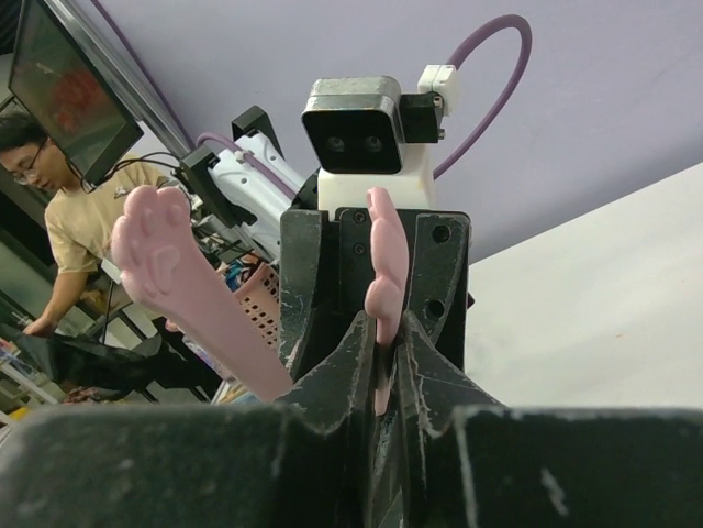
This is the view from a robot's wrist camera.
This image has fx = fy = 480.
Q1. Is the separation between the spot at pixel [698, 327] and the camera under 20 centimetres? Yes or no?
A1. no

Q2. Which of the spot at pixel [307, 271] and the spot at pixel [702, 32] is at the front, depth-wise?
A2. the spot at pixel [307, 271]

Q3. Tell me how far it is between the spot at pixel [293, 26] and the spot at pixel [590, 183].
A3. 52.7 centimetres

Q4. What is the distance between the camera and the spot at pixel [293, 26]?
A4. 71.0 centimetres

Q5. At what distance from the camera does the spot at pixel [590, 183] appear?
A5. 75.0 centimetres

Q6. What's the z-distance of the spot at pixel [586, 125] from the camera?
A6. 70.3 centimetres

